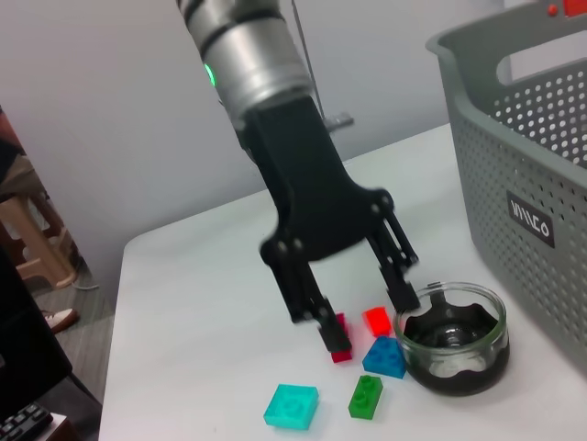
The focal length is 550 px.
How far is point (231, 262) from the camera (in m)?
0.64
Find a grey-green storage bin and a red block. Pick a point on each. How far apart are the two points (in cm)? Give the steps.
Grey-green storage bin: at (532, 175), depth ≈ 33.8 cm
Red block: at (376, 320), depth ≈ 45.8 cm
Difference across the image ≈ 13.3 cm
Depth difference = 45.8 - 33.8 = 12.0 cm
Total distance = √(difference across the image² + depth difference²) = √(13.3² + 12.0²) = 17.9 cm
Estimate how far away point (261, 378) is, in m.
0.46
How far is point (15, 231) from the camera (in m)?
2.10
